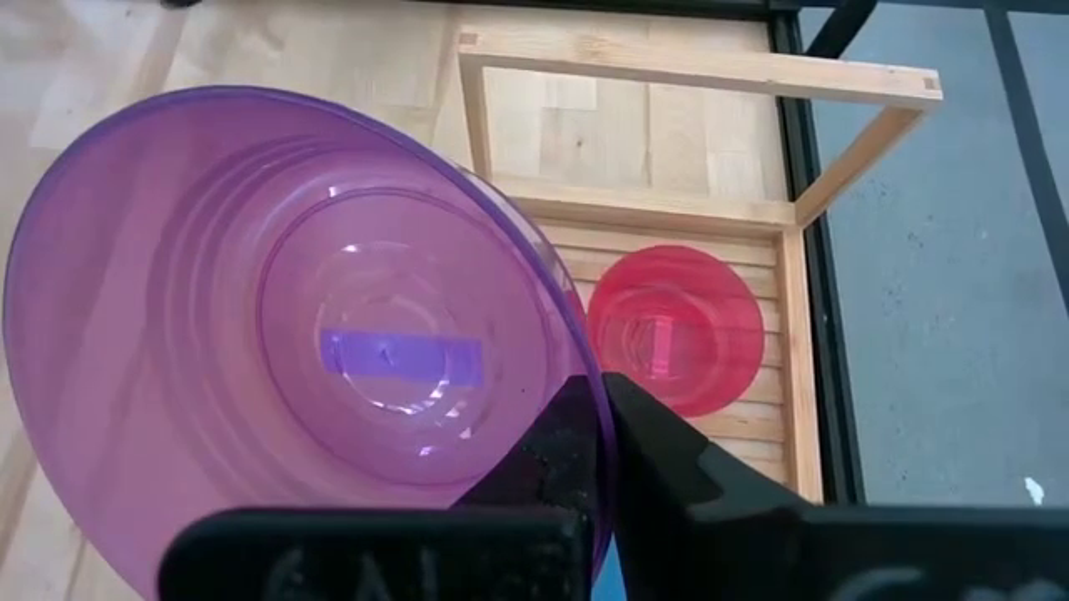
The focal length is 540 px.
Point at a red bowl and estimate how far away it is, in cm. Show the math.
Location: (677, 328)
Edges: (600, 277), (757, 372)
Size in pixels = √((757 - 600)² + (372 - 277)²) = 184 px
True size ≈ 12.9 cm
Depth = focal length × true size / size in pixels = 540 × 12.9 / 184 = 37.9 cm
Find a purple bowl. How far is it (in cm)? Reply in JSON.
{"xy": [286, 318], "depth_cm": 13.8}
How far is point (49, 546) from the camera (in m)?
0.348
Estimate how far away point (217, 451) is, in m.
0.136
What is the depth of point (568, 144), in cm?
45.7
